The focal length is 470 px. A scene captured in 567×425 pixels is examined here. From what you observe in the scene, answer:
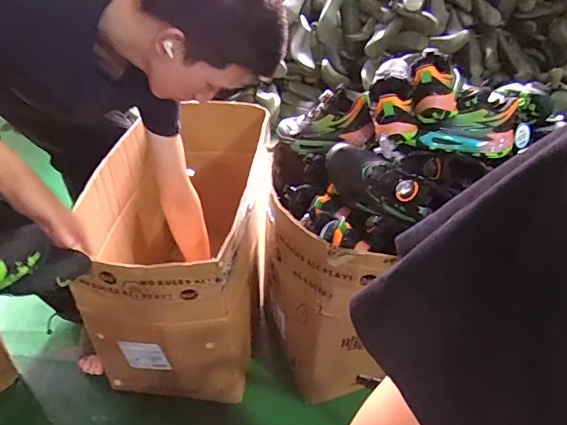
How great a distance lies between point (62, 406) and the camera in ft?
3.753

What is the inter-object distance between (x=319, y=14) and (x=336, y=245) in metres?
1.849

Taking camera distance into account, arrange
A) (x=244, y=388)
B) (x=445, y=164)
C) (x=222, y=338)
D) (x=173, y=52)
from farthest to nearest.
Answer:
1. (x=244, y=388)
2. (x=222, y=338)
3. (x=445, y=164)
4. (x=173, y=52)

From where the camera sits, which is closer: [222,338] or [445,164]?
[445,164]

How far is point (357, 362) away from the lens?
1.004 m

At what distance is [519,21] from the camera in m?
2.507

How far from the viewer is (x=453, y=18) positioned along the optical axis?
7.676 ft

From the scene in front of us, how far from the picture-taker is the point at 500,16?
2.477 meters

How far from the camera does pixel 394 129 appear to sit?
875 millimetres

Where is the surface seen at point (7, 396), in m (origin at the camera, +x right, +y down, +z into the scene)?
(-0.685, 0.457, 1.165)

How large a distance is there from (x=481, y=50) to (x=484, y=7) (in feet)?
0.691

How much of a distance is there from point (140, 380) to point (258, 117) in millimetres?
777

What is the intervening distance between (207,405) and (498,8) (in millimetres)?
2416

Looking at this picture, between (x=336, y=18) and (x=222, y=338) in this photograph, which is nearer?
(x=222, y=338)

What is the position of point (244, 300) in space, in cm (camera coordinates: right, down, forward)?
(-8.7, 19.6, 103.8)

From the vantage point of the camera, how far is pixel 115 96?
0.880m

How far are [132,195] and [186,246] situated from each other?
0.299 meters

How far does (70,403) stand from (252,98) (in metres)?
1.503

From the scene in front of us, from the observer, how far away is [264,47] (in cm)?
74.0

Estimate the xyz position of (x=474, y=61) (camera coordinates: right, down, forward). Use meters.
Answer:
(1.009, -0.798, 2.474)

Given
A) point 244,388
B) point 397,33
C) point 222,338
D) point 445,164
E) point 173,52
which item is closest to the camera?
point 173,52

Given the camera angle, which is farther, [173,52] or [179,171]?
[179,171]

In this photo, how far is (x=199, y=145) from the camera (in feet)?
4.680
